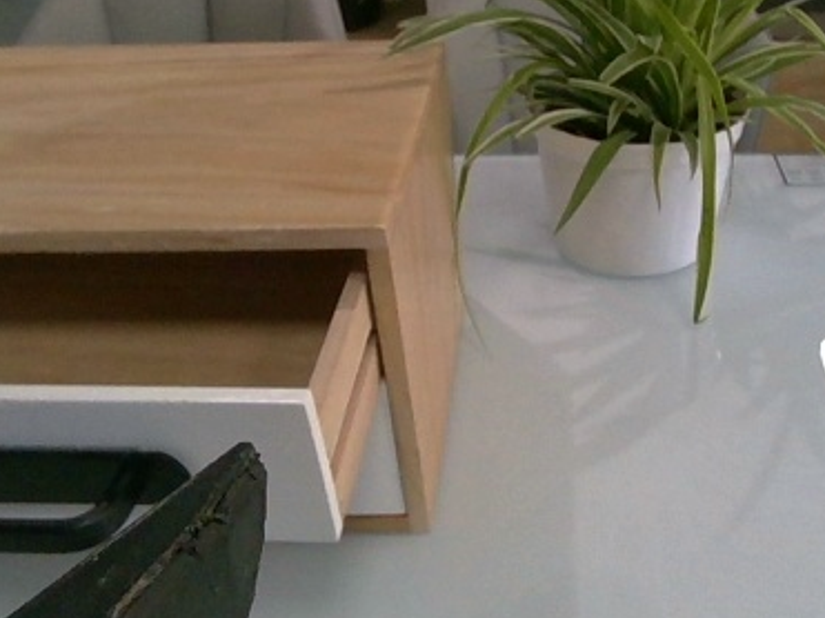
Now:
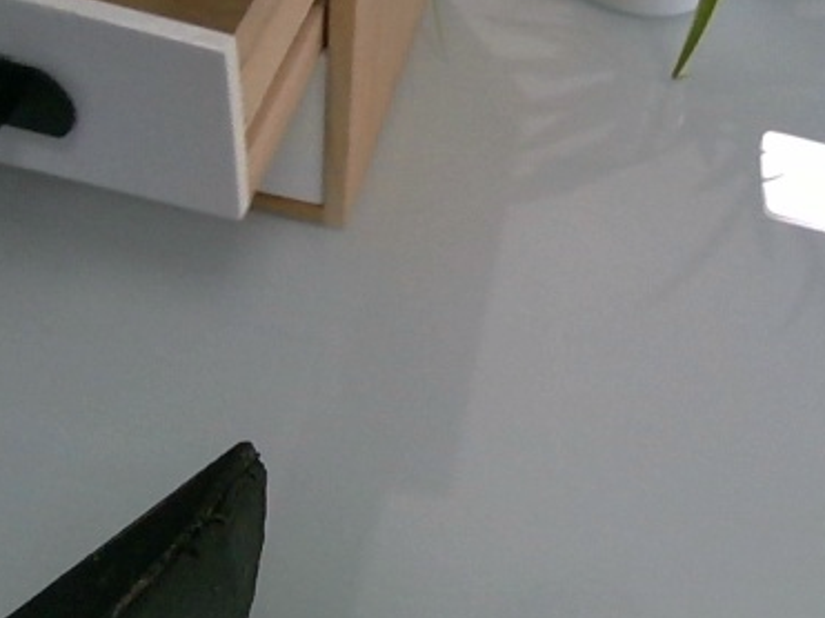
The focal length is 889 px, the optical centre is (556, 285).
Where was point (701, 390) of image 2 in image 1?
[797, 606]
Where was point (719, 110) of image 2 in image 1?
[745, 339]
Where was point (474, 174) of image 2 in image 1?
[537, 453]
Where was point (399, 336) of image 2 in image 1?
out of view
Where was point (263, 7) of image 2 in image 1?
[327, 359]
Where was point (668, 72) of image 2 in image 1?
[689, 318]
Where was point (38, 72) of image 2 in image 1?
[159, 454]
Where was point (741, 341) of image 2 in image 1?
[823, 549]
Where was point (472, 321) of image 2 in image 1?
[563, 590]
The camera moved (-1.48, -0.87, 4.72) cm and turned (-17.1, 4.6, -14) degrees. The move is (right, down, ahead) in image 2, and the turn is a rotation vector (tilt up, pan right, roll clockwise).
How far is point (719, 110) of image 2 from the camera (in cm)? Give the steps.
Match in image 1: (745, 339)
Lens distortion: small
Without the rotation = (745, 339) rotated by (17.1, -4.6, 14) degrees = (689, 110)
Shift in x = 689 - 719 = -30 px
Pixels from centre = 689 - 556 = 133 px
Depth = (focal length · move right - pixels from centre · move ahead) / shift = (889 · (-1.48) - 133 · 4.72) / (-30) = (-1315.72 - 627.76) / (-30) = -1943.48 / (-30) = 64.8 cm
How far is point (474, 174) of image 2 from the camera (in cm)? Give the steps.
Match in image 1: (537, 453)
Lens distortion: small
Without the rotation = (537, 453) rotated by (17.1, -4.6, 14) degrees = (458, 170)
Shift in x = 458 - 474 = -16 px
Pixels from centre = 458 - 556 = -98 px
Depth = (focal length · move right - pixels from centre · move ahead) / shift = (889 · (-1.48) - (-98) · 4.72) / (-16) = (-1315.72 - (-462.56)) / (-16) = -853.16 / (-16) = 53.3 cm
